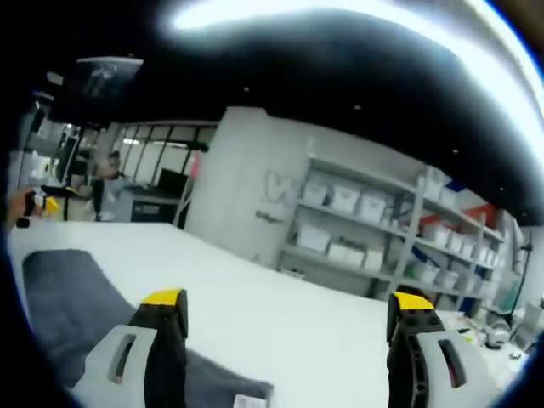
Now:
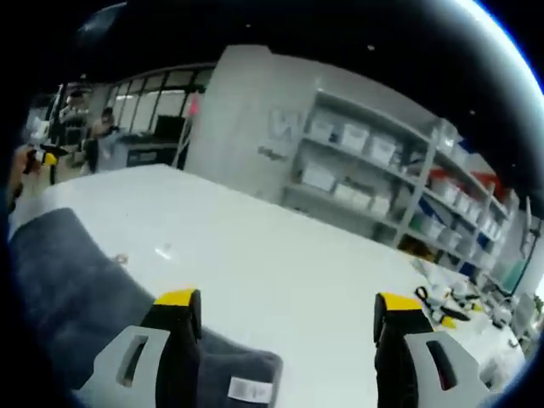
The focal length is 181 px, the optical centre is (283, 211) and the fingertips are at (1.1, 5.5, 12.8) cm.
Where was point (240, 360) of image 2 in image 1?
[240, 385]
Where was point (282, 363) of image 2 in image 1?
[273, 389]
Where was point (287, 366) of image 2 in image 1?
[280, 392]
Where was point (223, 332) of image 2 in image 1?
[227, 365]
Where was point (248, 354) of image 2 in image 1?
[246, 381]
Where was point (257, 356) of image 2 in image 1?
[254, 384]
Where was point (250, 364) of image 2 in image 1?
[247, 387]
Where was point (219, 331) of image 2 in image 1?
[223, 364]
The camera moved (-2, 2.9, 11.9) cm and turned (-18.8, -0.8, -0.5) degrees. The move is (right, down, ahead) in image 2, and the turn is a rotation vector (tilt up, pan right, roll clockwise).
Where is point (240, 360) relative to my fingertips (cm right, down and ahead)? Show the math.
Match in image 1: (240, 385)
Lens distortion: too large to triangulate
Estimated depth ≈ 17.8 cm
Right of the camera ≈ -5.8 cm
Down from the camera ≈ 20.3 cm
Offset = (right, down, depth) - fingertips = (-5.8, 20.3, 17.8) - (1.1, 5.5, 12.8) = (-6.9, 14.8, 5.0) cm
Between the fingers? no
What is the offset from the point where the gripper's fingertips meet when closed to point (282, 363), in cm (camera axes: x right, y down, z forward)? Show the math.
Match in image 1: (273, 389)
Lens distortion: too large to triangulate
Estimated depth ≈ 18.6 cm
Right of the camera ≈ -0.2 cm
Down from the camera ≈ 21.2 cm
Offset = (right, down, depth) - fingertips = (-0.2, 21.2, 18.6) - (1.1, 5.5, 12.8) = (-1.3, 15.7, 5.8) cm
Between the fingers? no
